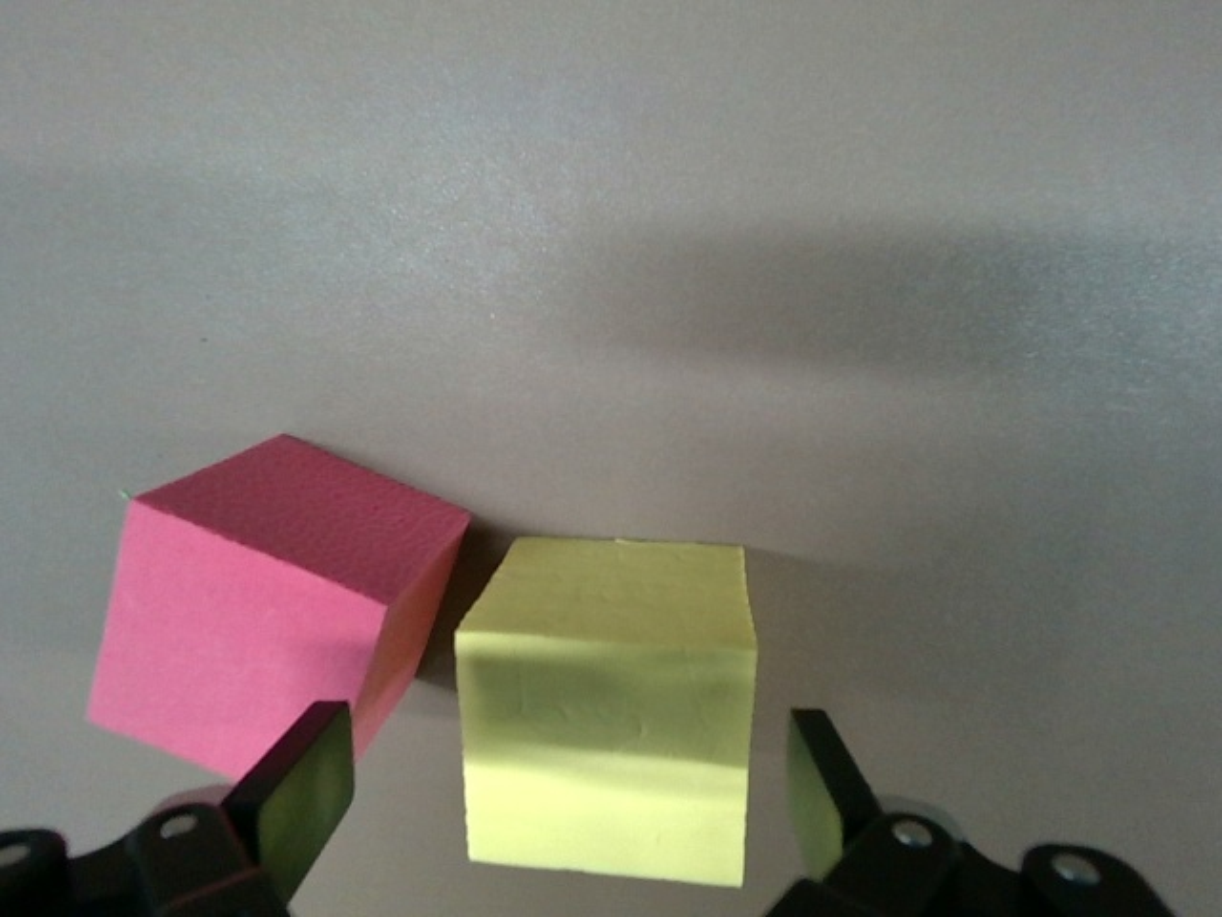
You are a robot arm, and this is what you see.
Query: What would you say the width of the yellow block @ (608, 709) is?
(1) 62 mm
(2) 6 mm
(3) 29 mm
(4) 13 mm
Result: 1
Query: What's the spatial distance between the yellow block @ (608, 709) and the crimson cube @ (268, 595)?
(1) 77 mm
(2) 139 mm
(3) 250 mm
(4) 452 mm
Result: 1
